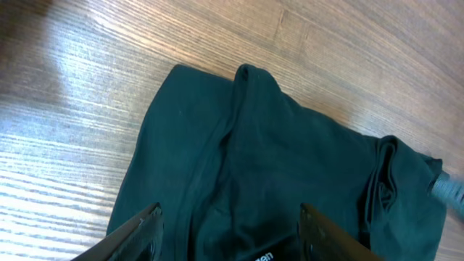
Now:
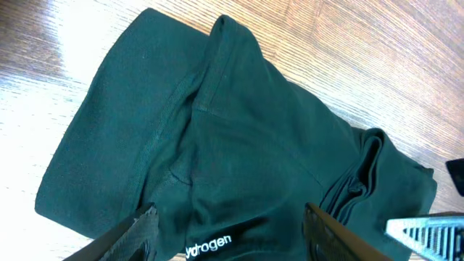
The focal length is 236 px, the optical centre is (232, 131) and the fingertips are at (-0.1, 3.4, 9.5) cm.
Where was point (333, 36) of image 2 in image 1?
[321, 57]
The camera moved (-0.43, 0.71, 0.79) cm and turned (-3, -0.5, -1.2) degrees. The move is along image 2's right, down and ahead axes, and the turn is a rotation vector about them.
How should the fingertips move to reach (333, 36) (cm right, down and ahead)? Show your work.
Same point in image 1: (321, 57)
Lens distortion: small
Corrected for the turn = (321, 57) rotated by (3, 0.5, 1.2) degrees = (327, 45)
Shift in y = 45 - 36 = 9 px, too small to triangulate
Depth ≈ 26.0 cm
Right of the camera ≈ 11.3 cm
Down from the camera ≈ -10.5 cm
From the fingertips = (right, down, depth) - fingertips = (11.3, -10.5, 26.0) - (-0.1, 3.4, 9.5) = (11.4, -13.9, 16.5) cm
Between the fingers? no
